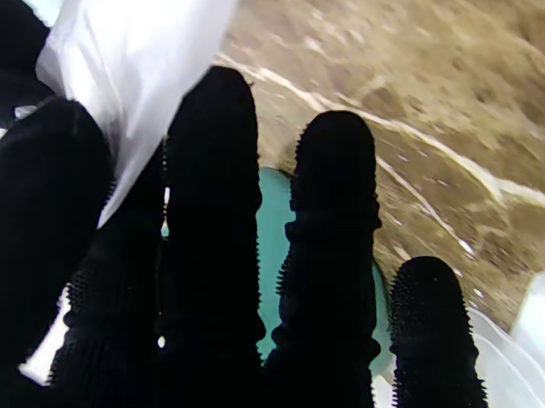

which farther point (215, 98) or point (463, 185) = Point (463, 185).
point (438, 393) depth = 5 inches.
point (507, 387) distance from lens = 9 inches.
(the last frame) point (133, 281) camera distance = 4 inches.
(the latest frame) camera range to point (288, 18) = 8 inches.
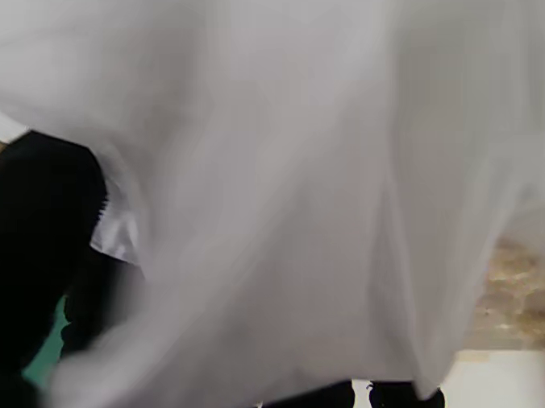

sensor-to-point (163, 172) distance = 4 inches.
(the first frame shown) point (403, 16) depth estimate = 6 inches.
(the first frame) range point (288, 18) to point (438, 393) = 6 inches.
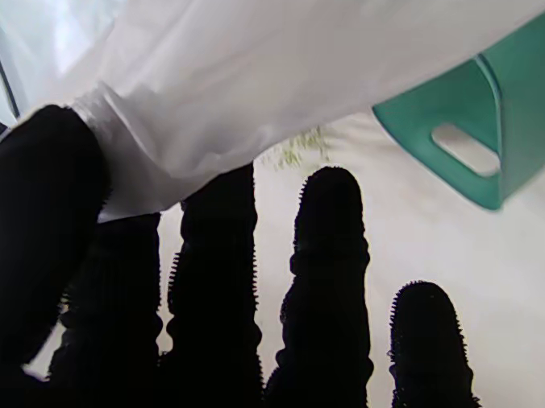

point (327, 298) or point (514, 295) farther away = Point (514, 295).
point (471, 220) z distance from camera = 25 inches.
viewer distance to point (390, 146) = 28 inches.
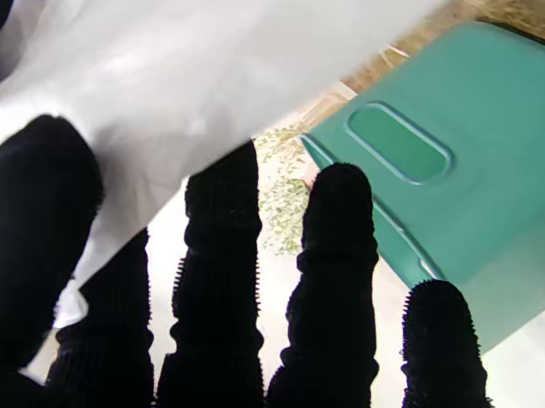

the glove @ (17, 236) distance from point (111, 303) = 2 inches.
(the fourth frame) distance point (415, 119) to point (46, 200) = 11 inches.
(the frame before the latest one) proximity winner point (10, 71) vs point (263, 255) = Point (263, 255).
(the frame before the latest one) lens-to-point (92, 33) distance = 71 inches.
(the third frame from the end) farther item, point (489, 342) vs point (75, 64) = Point (489, 342).
